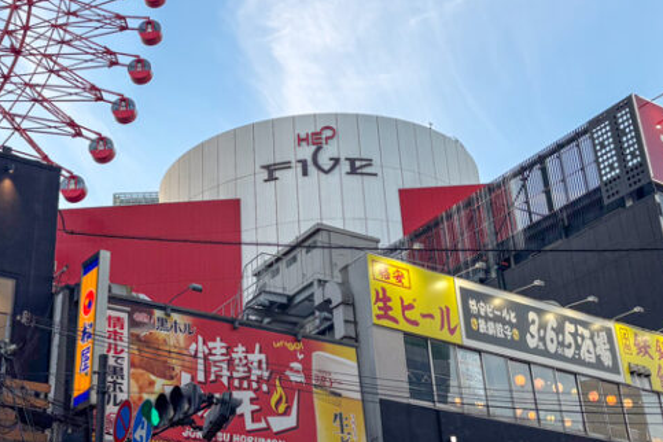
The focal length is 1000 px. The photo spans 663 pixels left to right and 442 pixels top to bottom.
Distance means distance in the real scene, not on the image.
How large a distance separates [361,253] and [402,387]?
5022 mm

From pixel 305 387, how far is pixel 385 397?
2283 millimetres

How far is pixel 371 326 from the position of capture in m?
26.8

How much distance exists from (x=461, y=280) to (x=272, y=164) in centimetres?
2447

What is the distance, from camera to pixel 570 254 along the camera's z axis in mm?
37906

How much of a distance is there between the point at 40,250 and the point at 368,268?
8846 mm

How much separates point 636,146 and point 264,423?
19.2 m

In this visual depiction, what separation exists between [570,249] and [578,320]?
20.3 feet

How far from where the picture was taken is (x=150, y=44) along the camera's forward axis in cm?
3784

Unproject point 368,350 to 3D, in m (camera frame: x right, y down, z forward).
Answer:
(0.96, 3.43, 26.69)

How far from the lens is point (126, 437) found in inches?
686

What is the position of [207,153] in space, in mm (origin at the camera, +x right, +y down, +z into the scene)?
(-6891, -3782, 55338)

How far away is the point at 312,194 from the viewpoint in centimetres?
5197

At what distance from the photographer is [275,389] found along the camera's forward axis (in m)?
24.7

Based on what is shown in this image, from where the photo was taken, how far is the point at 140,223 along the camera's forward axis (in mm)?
50322

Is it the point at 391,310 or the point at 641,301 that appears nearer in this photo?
the point at 391,310

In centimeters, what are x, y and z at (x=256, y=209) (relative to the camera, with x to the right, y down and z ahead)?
(-395, -61, 5196)

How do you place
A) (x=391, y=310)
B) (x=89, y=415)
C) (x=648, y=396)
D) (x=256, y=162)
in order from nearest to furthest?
(x=89, y=415), (x=391, y=310), (x=648, y=396), (x=256, y=162)

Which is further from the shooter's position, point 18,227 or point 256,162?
point 256,162

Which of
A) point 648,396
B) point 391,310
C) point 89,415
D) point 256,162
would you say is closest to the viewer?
point 89,415

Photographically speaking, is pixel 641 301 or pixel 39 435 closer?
pixel 39 435

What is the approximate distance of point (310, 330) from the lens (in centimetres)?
2836

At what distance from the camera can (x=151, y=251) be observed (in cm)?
4856
